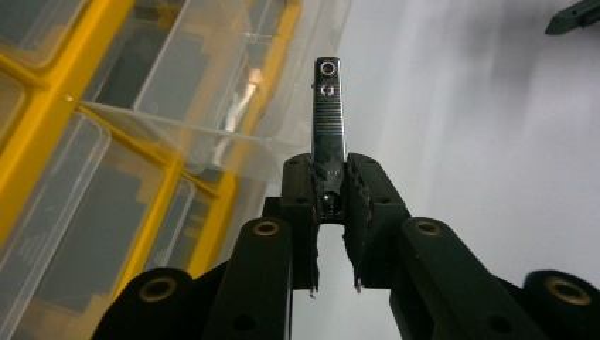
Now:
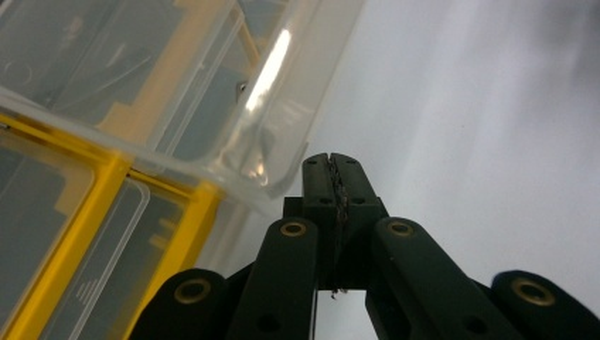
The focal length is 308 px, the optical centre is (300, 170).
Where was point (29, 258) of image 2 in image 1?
[126, 234]
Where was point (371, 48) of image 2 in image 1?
[343, 68]
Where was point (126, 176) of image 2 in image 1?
[180, 175]
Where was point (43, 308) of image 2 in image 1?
[135, 270]
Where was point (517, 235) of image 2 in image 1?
[467, 199]
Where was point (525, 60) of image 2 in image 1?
[460, 67]
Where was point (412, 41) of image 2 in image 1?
[374, 60]
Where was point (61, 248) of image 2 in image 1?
[144, 227]
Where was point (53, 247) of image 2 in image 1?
[139, 226]
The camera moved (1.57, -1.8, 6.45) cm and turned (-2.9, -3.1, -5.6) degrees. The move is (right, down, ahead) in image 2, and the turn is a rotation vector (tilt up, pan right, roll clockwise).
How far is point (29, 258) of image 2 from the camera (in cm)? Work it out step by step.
Match in image 1: (126, 234)
Lens distortion: small
Without the rotation = (126, 234) rotated by (2.9, 3.1, 5.6) degrees = (144, 201)
Parallax in x = 144 - 29 = 115 px
Pixels from centre = 144 - 300 = -156 px
Depth = (focal length * move right - pixels from centre * move ahead) / parallax = (308 * 1.57 - (-156) * 6.45) / 115 = (483.56 - (-1006.2)) / 115 = 1489.76 / 115 = 13.0 cm
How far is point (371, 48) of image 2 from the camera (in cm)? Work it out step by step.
Match in image 1: (343, 68)
Lens distortion: small
Without the rotation = (343, 68) rotated by (2.9, 3.1, 5.6) degrees = (372, 55)
Parallax in y = 55 - 48 = 7 px, too small to triangulate
Depth ≈ 28.1 cm
